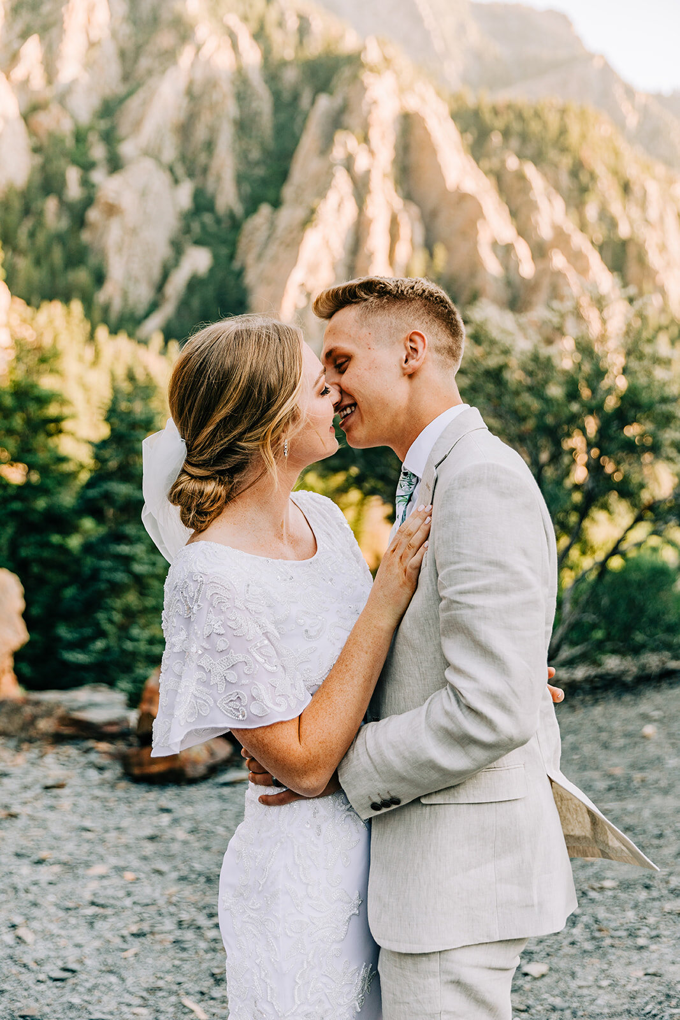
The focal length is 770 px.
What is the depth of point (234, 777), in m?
8.055
